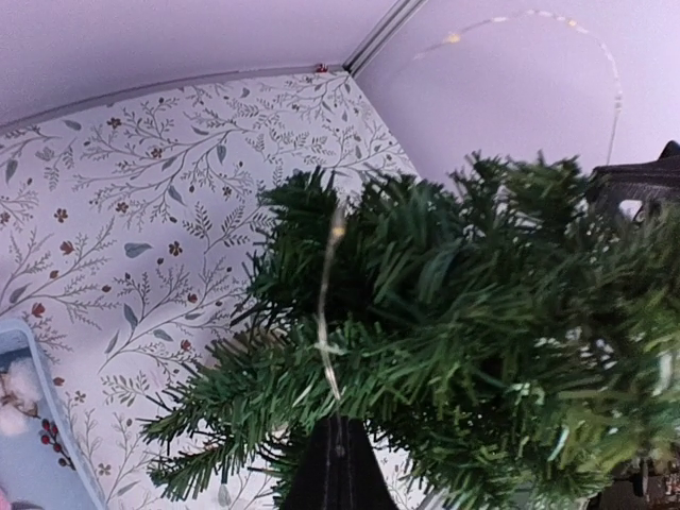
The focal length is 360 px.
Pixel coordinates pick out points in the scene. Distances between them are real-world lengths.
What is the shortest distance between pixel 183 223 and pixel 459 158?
0.54m

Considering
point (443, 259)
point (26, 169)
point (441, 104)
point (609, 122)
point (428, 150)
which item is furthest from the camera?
point (428, 150)

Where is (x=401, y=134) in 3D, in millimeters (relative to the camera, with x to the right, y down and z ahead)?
(141, -253, 756)

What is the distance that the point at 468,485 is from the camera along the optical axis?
0.341ft

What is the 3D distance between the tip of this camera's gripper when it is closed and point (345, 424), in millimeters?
11

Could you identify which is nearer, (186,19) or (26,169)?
(26,169)

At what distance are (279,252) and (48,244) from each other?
32.2cm

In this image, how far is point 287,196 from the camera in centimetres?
16.1

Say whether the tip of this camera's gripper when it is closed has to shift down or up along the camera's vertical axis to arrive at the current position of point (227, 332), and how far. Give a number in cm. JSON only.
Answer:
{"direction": "down", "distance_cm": 4.0}

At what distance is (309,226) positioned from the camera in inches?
6.14

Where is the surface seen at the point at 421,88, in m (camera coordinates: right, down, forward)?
(0.173, -0.331, 0.680)

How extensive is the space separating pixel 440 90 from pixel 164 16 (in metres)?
0.52

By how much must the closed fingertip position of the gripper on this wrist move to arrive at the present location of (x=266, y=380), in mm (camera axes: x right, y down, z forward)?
(-25, -6, 27)

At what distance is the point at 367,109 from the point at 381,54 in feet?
0.48

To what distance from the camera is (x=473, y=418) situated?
0.11 metres

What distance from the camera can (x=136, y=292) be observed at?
34.5 centimetres

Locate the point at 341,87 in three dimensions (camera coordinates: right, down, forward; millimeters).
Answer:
(10, -324, 674)

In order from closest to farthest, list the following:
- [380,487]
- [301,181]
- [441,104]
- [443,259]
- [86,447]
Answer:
[380,487] < [443,259] < [301,181] < [86,447] < [441,104]

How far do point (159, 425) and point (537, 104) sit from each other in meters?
0.69

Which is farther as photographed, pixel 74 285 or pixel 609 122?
pixel 609 122

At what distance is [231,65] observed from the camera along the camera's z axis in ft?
1.75

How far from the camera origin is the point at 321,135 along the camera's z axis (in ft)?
1.92

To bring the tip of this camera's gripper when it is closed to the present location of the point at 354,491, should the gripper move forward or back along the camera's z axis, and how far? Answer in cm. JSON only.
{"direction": "back", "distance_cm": 3.4}

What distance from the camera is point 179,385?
1.094 ft

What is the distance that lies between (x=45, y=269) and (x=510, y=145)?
0.73 metres

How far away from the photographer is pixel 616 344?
0.260 feet
